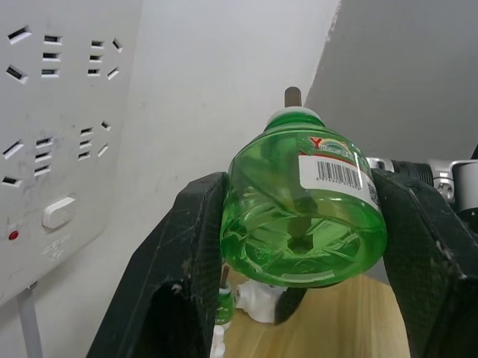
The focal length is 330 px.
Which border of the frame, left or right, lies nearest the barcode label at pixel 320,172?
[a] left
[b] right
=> b
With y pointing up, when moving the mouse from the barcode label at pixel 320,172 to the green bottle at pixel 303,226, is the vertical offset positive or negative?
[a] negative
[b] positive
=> a
